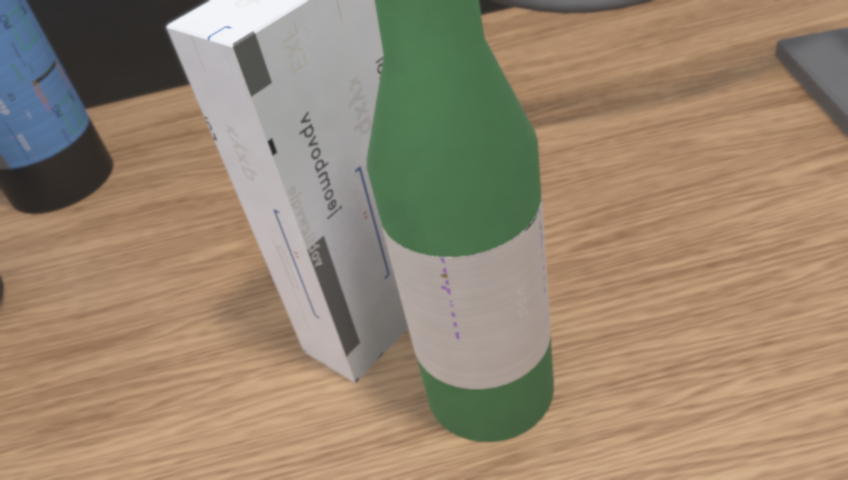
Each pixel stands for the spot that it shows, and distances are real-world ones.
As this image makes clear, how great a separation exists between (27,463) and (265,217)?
0.18m

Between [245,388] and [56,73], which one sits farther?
[56,73]

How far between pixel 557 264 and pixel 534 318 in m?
0.12

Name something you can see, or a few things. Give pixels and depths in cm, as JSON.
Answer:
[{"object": "box", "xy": [303, 159], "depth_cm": 28.1}]

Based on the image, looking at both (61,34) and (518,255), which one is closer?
(518,255)

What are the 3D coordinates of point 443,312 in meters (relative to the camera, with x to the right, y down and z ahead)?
(0.007, 0.027, 0.270)

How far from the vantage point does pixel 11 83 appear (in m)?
0.46

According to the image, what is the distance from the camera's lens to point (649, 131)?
472 mm

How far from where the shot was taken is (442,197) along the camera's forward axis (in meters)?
0.23

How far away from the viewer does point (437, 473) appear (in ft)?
1.04

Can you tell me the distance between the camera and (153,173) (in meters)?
0.53

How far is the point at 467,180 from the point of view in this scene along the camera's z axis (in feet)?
0.76

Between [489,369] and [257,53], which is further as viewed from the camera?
[489,369]

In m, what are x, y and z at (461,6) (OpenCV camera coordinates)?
(0.011, -0.066, 0.208)

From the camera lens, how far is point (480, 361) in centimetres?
28.7

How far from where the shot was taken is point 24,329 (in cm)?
42.8

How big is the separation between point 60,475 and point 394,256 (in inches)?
8.24

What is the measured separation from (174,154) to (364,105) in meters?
0.29
